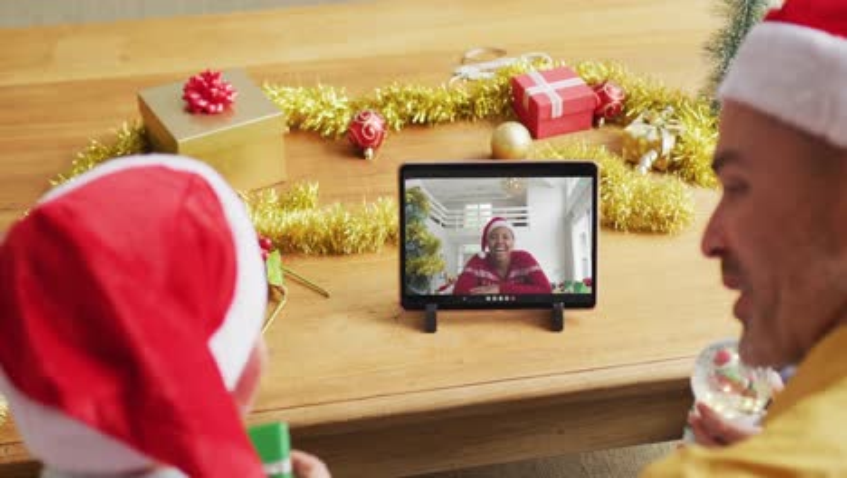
The tablet appears at a camera distance of 2.4 meters.
The spot at pixel [230, 243] is at a depth of 1.9 meters.
From the viewpoint, the spot at pixel [53, 125] is farther than the spot at pixel [741, 200] by approximately 0.7 meters.
In this image, the depth of the red gift box near [552, 102] is roughly 2.6 meters.
The gold gift box near [221, 133] is at a depth of 2.5 meters.
